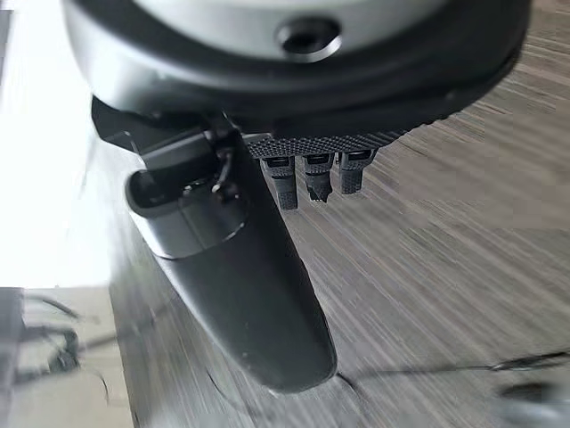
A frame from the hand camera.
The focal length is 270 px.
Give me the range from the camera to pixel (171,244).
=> From the lens, pixel (171,244) is about 6.6 centimeters away.
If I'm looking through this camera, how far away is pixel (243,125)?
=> The distance between the lens and pixel (243,125) is 6.2 centimeters.
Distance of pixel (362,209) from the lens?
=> Looking through the camera, pixel (362,209) is about 70.7 centimeters away.
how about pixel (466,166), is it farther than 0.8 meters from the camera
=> No
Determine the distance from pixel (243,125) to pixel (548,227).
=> The actual distance between pixel (243,125) and pixel (548,227) is close to 60.6 centimeters.
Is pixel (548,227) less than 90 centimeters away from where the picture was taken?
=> Yes
